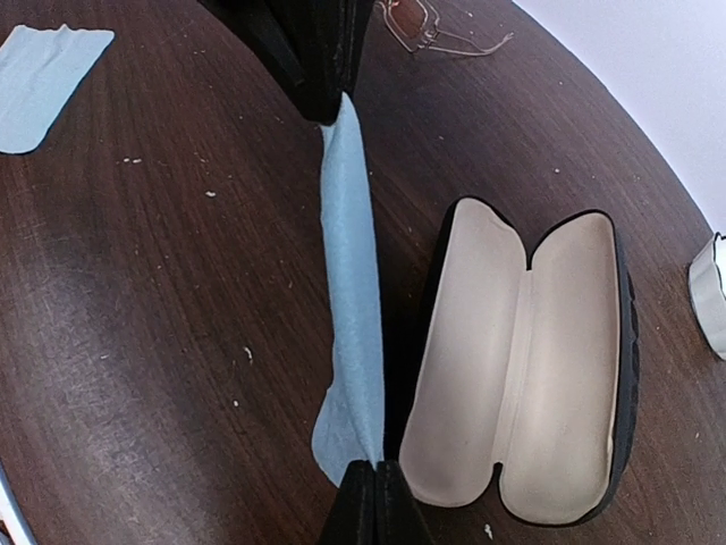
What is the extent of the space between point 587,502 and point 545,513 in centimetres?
2.0

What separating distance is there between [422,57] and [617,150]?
248mm

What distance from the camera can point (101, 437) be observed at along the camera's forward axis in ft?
0.41

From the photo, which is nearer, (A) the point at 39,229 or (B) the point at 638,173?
(A) the point at 39,229

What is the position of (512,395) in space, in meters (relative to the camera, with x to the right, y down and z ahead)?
(0.070, 0.062, 0.173)

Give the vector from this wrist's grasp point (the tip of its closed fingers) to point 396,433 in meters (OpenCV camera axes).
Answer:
(0.009, 0.008, 0.047)

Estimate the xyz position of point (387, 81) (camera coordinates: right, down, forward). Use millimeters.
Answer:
(14, -145, 272)

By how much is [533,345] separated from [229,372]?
149 millimetres

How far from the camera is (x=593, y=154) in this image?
13.09 inches

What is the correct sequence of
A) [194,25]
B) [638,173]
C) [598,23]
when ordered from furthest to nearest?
[598,23] > [638,173] > [194,25]

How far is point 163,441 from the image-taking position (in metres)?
0.13

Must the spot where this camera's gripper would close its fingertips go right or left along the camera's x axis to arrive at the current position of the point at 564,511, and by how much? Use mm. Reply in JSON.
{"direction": "right", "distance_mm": 74}

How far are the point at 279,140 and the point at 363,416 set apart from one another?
0.577ft

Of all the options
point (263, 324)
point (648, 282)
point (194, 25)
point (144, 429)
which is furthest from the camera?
point (648, 282)

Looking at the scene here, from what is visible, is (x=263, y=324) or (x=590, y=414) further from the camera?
(x=263, y=324)

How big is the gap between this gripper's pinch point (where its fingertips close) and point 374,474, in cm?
1.1

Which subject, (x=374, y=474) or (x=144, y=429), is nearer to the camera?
(x=374, y=474)

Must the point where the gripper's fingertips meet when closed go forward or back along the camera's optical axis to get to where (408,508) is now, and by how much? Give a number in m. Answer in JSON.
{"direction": "back", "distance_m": 0.025}

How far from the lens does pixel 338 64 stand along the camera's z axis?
10.6 cm

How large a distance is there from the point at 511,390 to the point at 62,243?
0.24m

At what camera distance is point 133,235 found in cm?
16.5

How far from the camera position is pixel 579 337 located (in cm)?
16.6

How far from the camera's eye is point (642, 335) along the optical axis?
245mm

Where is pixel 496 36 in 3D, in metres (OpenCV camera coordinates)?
(0.152, -0.277, 0.383)

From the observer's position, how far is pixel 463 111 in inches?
11.19

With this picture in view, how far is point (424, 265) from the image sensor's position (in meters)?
0.21

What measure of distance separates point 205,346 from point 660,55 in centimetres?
62.4
